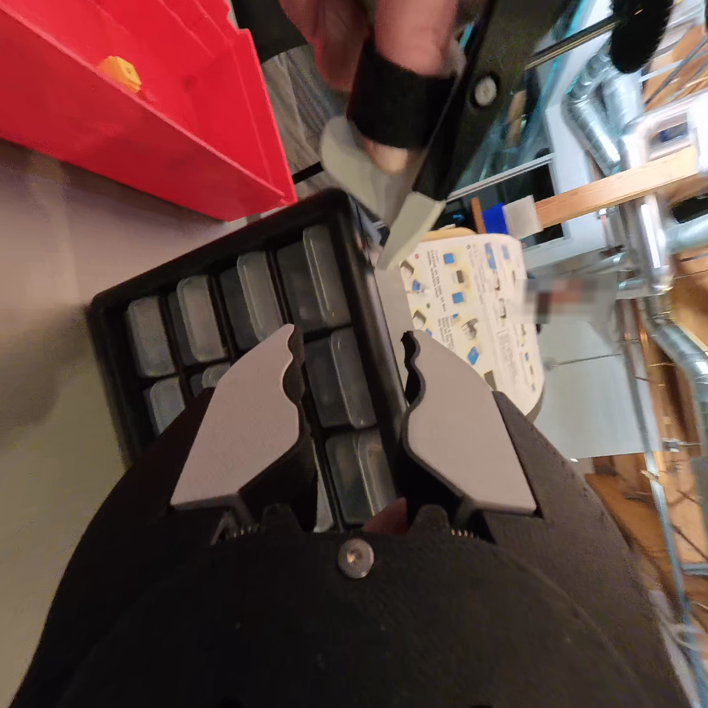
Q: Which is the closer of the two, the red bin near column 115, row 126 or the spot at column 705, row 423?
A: The red bin near column 115, row 126.
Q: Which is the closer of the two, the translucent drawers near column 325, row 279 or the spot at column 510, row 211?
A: The translucent drawers near column 325, row 279.
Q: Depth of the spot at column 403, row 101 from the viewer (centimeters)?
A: 9.9 centimeters.
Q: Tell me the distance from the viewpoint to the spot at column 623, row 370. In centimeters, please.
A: 384.8 centimeters.
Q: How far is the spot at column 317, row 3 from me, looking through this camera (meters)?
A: 0.110 meters.
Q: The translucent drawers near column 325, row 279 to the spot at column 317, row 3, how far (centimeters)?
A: 10.4 centimeters.
